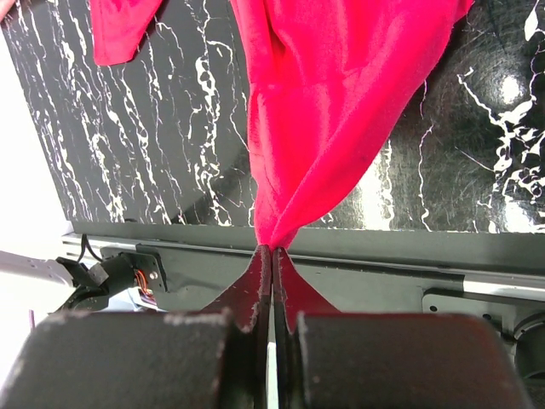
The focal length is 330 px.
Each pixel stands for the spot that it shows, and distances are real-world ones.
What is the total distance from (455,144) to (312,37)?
13.7 cm

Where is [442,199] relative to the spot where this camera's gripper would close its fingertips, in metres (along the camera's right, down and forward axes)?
(0.138, -0.026, 0.122)

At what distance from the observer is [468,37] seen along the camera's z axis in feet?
0.75

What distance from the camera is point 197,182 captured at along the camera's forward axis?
1.457 feet

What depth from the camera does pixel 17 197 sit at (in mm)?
721

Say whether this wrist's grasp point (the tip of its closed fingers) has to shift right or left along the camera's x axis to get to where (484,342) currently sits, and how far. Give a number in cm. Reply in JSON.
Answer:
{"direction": "right", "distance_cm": 2.2}

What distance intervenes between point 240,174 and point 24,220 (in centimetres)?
62.3

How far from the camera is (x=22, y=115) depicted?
2.352 feet

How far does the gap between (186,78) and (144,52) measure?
86 mm

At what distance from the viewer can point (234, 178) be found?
0.40 metres

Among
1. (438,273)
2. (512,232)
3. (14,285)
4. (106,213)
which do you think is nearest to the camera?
(512,232)

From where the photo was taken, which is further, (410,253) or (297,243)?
(297,243)

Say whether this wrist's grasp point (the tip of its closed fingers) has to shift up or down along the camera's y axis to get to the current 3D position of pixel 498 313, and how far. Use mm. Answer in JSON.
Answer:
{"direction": "down", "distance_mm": 64}

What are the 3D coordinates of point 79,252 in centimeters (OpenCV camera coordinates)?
(-44.7, 10.1, 75.3)

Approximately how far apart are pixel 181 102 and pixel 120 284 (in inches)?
13.36

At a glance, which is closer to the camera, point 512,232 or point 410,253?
point 512,232

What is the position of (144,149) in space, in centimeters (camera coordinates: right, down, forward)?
(-19.5, -8.7, 49.1)

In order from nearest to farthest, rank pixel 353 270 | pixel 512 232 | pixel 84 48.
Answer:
pixel 512 232 → pixel 353 270 → pixel 84 48

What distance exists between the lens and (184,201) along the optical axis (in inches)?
18.57

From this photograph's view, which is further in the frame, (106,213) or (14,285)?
(106,213)

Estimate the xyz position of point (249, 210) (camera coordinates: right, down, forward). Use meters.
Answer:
(-0.031, 0.003, 0.402)

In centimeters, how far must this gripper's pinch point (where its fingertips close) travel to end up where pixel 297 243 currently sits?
23.3

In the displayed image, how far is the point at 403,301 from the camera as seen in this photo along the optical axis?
316 millimetres

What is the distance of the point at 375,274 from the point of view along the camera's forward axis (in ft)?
1.07

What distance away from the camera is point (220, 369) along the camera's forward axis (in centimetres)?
3.4

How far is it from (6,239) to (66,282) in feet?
1.20

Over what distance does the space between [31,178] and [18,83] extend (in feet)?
0.66
